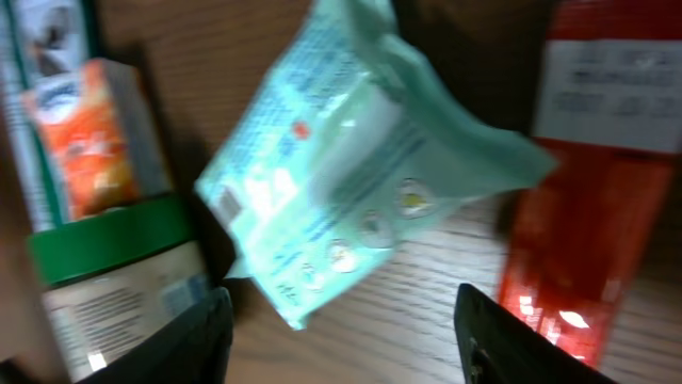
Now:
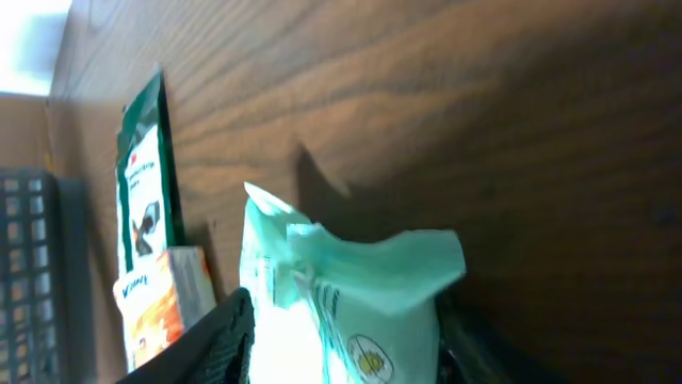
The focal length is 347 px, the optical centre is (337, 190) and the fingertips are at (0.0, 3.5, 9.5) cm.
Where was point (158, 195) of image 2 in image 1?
[70, 1]
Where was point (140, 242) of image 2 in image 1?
[42, 59]
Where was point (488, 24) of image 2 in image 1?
out of view
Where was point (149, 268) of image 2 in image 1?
[72, 78]
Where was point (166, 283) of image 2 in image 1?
[100, 95]
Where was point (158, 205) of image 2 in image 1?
[66, 13]
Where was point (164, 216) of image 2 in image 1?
[79, 27]
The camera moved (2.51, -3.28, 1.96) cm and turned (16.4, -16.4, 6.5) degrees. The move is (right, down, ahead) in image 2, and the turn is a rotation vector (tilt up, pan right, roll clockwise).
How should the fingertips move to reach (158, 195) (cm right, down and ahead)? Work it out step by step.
In image 1: (70, 1)
Lens distortion: small
Corrected for the turn = (70, 1) rotated by (-16.4, 16.4, -6.5) degrees = (208, 152)
Parallax in x = 208 - 158 = 50 px
Pixels from centre = 208 - 337 = -129 px
Depth = (focal length · move right - pixels from centre · move ahead) / parallax = (347 · 2.51 - (-129) · 1.96) / 50 = (870.97 - (-252.84)) / 50 = 1123.81 / 50 = 22.5 cm
Right of the camera ≈ -11.8 cm
Down from the camera ≈ 0.4 cm
Offset = (right, down, depth) - fingertips = (-11.8, 0.4, 22.5) - (0.0, 3.5, 9.5) = (-11.8, -3.1, 13.0) cm
Would the fingertips close on that exact spot? no
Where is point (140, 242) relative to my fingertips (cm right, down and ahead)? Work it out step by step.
In image 1: (42, 59)
Lens distortion: small
Corrected for the turn = (42, 59) rotated by (-16.4, 16.4, -6.5) degrees = (187, 198)
Parallax in x = 187 - 140 = 47 px
Pixels from centre = 187 - 337 = -150 px
Depth = (focal length · move right - pixels from centre · move ahead) / parallax = (347 · 2.51 - (-150) · 1.96) / 47 = (870.97 - (-294)) / 47 = 1164.97 / 47 = 24.8 cm
Right of the camera ≈ -14.3 cm
Down from the camera ≈ 3.8 cm
Offset = (right, down, depth) - fingertips = (-14.3, 3.8, 24.8) - (0.0, 3.5, 9.5) = (-14.3, 0.3, 15.3) cm
Would the fingertips close on that exact spot? no
